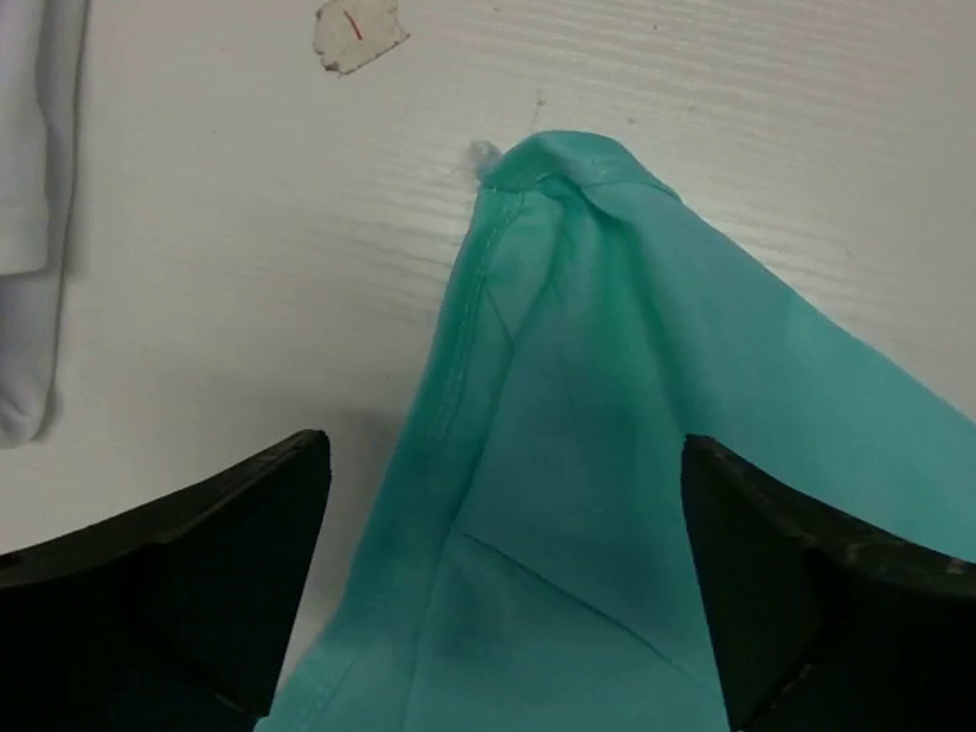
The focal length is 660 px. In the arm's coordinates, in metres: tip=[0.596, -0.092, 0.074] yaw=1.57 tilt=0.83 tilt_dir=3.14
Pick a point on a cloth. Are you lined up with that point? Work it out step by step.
Cloth: at (517, 630)
Spot straight below the gripper: (507, 422)
Error right in the image ≈ 0.003 m
Error up in the image ≈ -0.066 m
Image right, in the arm's axes = (cos(yaw), sin(yaw)) = (cos(1.57), sin(1.57)) = (0.001, 1.000)
Image up, in the arm's axes = (-sin(yaw), cos(yaw)) = (-1.000, 0.001)
Move = error right × image right + error up × image up = 0.003 × (0.001, 1.000) + (-0.066) × (-1.000, 0.001) = (0.066, 0.003) m
New position = tip + move = (0.596, -0.092) + (0.066, 0.003) = (0.662, -0.089) m
Distance to move = √(0.066² + 0.003²) = 0.066 m
Lined up (within 0.02 m)? 0.066 ≥ 0.02, so no
